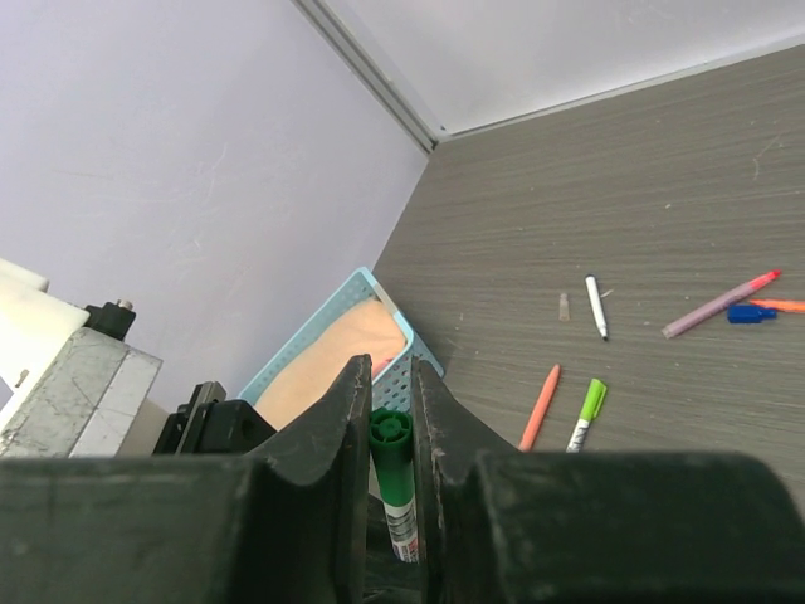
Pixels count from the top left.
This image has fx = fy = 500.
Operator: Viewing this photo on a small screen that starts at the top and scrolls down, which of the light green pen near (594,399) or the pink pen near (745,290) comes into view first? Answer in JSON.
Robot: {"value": "the pink pen"}
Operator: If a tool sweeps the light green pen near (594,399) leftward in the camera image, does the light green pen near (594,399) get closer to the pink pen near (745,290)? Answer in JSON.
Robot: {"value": "no"}
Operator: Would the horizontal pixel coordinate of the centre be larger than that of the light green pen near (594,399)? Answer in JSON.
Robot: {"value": "no"}
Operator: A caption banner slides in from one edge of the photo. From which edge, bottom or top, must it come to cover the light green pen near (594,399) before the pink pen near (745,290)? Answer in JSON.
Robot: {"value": "bottom"}
